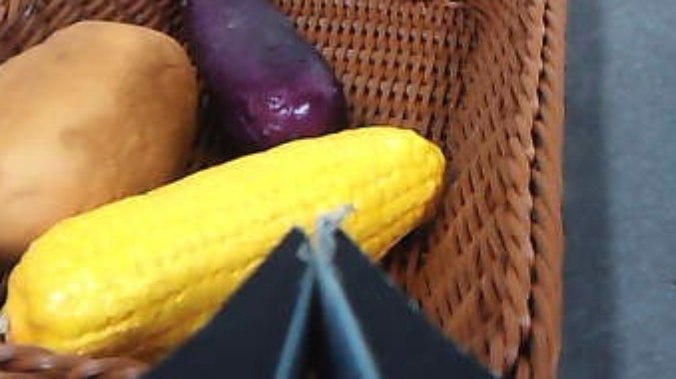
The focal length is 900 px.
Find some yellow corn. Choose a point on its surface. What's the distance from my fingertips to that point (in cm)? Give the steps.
Where the fingertips would meet: at (326, 246), depth ≈ 13.4 cm
Yellow corn: at (126, 276), depth ≈ 21.6 cm
Forward = object depth - fingertip depth = 21.6 - 13.4 = 8.2 cm
Right of the fingertips ≈ -4.8 cm
Down from the fingertips ≈ 2.3 cm
Straight-line distance = √(forward² + right² + down²) = √(8.2² + (-4.8)² + 2.3²) = 9.8 cm
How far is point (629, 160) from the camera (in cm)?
32.9
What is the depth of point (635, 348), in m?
0.262
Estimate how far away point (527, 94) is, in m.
0.252
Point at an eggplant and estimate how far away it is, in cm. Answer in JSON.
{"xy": [274, 86], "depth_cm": 28.2}
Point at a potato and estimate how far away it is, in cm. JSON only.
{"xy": [82, 124], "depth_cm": 24.6}
